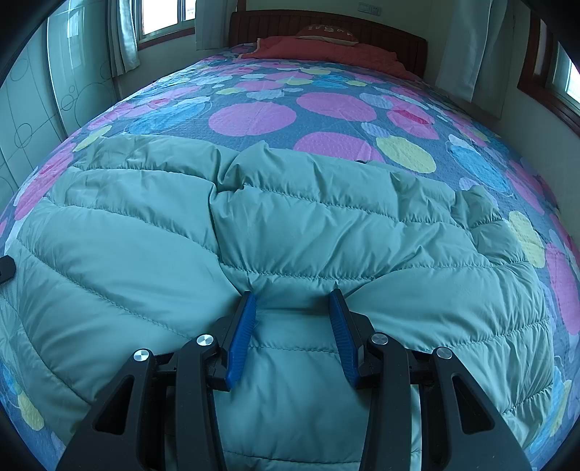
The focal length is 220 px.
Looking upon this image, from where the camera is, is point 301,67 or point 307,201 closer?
point 307,201

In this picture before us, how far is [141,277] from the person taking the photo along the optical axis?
8.9cm

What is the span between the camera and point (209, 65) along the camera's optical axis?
75.0 cm

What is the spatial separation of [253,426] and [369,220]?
0.132 m

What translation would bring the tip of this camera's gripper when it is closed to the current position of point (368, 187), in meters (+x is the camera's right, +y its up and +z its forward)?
(0.053, 0.076, 0.020)

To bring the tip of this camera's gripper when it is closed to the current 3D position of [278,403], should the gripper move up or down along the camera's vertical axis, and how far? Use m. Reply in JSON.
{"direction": "down", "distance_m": 0.032}

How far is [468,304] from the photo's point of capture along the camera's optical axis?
0.322 ft

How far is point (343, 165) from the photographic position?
0.154 m

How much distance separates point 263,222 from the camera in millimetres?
123

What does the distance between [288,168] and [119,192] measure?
0.116m

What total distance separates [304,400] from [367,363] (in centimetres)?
3.5

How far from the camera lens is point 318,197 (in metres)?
0.139

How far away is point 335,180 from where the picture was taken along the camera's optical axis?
0.145 metres

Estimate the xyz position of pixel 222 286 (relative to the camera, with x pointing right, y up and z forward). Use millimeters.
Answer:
(-37, -22, 110)

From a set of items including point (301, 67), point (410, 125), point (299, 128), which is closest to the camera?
point (299, 128)

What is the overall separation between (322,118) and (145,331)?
1.137 feet

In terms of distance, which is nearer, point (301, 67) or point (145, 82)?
point (301, 67)

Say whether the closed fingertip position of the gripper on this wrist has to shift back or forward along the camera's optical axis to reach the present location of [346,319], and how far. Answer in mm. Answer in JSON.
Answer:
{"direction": "back", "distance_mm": 41}

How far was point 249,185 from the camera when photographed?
5.21 inches

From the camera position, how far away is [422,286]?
0.108m

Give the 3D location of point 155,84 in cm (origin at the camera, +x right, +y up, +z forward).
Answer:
(-52.3, 60.2, 55.9)

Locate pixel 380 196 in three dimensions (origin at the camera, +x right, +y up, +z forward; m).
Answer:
(0.063, 0.034, 0.149)

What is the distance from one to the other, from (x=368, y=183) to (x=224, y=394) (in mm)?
156

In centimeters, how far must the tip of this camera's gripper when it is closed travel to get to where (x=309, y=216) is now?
5.3

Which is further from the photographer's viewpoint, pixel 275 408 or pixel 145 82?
pixel 145 82

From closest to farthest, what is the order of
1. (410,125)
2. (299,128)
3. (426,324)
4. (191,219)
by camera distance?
(426,324), (191,219), (299,128), (410,125)
